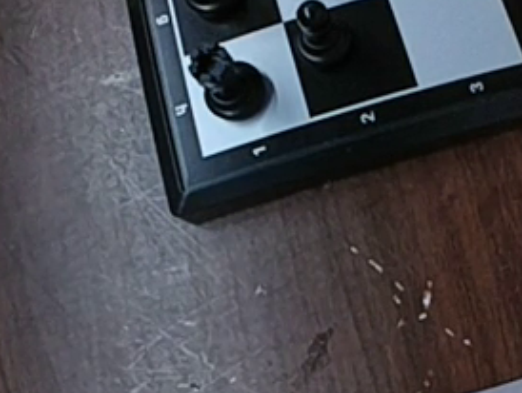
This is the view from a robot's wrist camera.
<question>For the log: distance between the board near [494, 16] and the small round-headed black chessman near [321, 41] in cm? Answer in JSON.</question>
<answer>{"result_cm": 5.0}</answer>
<question>the small round-headed black chessman near [321, 41], width
[cm] Answer in JSON.</question>
<answer>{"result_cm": 1.8}</answer>
<question>Could you estimate how far the small round-headed black chessman near [321, 41] is from the camera in cm? Answer in JSON.</question>
<answer>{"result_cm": 17.2}</answer>
<question>Depth to the board, please. [cm] Answer in JSON.</question>
<answer>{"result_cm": 17.0}</answer>
